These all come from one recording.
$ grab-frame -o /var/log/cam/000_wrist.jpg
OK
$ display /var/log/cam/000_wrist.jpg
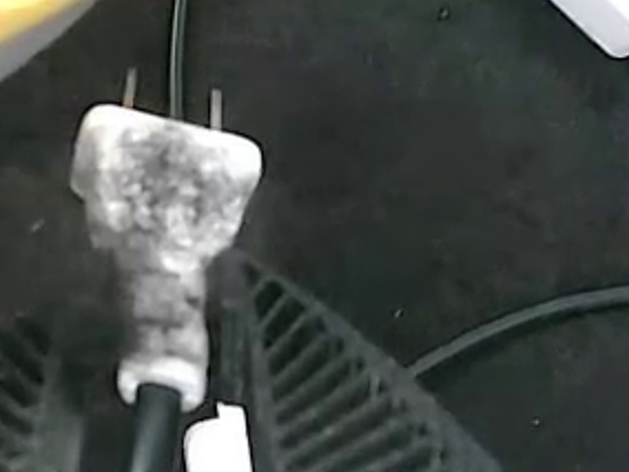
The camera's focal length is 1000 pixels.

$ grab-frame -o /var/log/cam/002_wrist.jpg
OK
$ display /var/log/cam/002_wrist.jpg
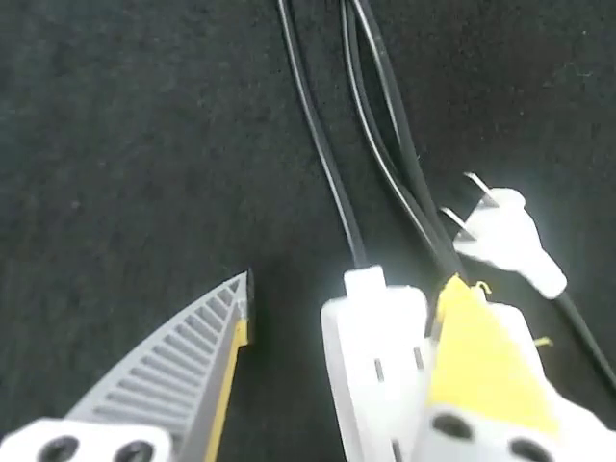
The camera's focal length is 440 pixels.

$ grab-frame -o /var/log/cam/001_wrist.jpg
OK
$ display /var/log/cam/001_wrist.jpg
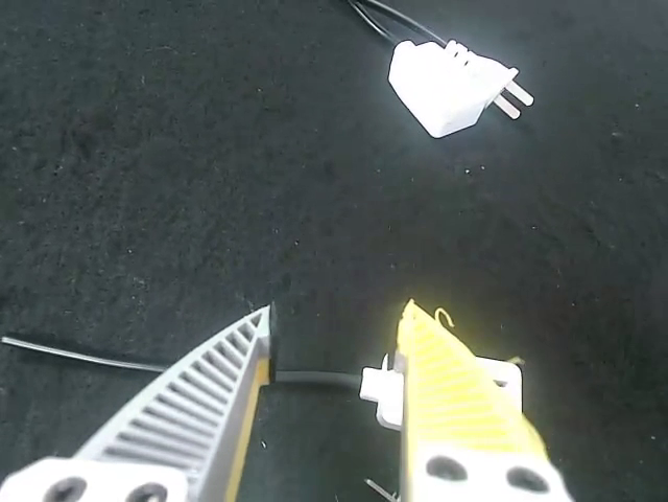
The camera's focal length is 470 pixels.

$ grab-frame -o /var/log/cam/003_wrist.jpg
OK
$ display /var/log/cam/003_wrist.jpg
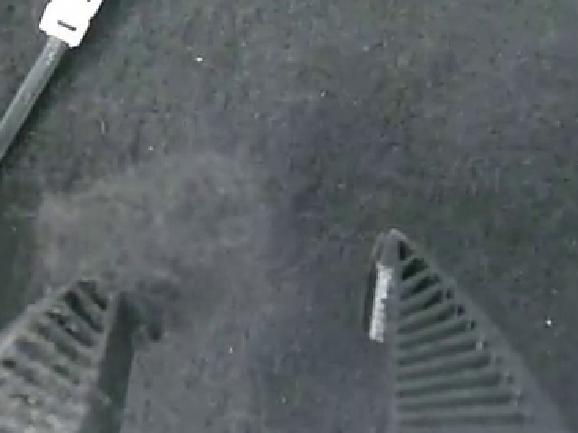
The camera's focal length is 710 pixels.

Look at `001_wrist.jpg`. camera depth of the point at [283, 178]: 22.3 centimeters
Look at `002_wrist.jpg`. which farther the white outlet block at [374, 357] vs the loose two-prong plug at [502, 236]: the loose two-prong plug
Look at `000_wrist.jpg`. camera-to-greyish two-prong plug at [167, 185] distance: 12.4 centimeters
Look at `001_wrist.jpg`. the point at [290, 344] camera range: 18.7 centimeters
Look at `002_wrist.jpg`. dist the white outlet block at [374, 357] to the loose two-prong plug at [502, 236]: 5.4 centimeters
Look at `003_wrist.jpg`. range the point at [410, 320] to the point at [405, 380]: 1.4 centimeters
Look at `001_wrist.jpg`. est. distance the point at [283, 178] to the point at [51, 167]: 10.3 centimeters
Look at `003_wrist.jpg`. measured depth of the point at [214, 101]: 16.0 centimeters
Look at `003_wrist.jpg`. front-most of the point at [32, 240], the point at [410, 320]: the point at [410, 320]
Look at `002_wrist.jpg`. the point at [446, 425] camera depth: 7.4 centimeters
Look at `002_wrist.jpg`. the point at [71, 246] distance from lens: 11.4 centimeters
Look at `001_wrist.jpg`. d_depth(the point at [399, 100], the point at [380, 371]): 7.8 centimeters
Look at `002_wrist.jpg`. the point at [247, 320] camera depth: 11.1 centimeters
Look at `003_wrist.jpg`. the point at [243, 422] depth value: 16.1 centimeters
